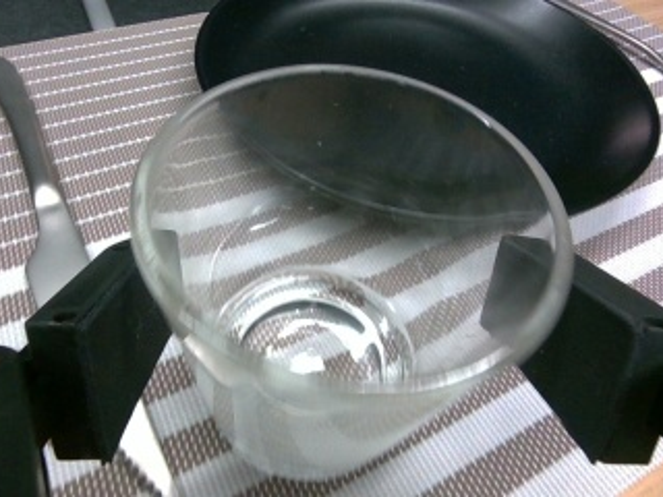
In camera coordinates, the spot at pixel (11, 139) has a depth of 18.8 cm.
The picture puts the spot at pixel (651, 168) at a depth of 23.1 cm.
From the lens, the spot at pixel (514, 56) is about 25.8 cm away.
From the viewpoint of this photo, the spot at pixel (38, 32) is 132.2 cm away.
Between the spot at pixel (355, 336) and the spot at pixel (606, 241), the more distant from the lens is the spot at pixel (606, 241).
In camera coordinates, the spot at pixel (299, 353) has a depth of 12.9 cm.
